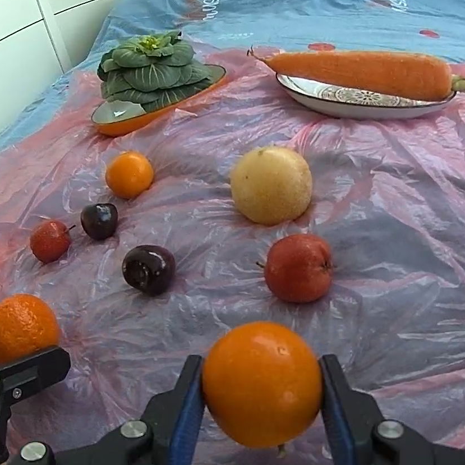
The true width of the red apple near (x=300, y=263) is 3.3 cm.
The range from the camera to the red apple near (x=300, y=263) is 15.8 cm.
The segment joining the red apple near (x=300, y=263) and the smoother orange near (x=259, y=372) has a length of 7.3 cm.
